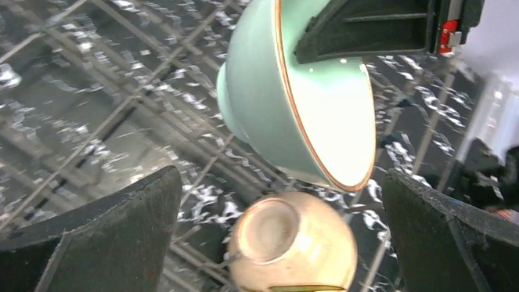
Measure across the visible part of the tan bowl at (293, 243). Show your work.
Actual size: about 10.8 cm
Edges: (229, 254), (356, 254)
Size in pixels = 356 - 229 = 127 px
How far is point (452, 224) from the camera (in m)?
0.087
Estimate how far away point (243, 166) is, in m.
0.419
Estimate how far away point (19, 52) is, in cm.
35.6
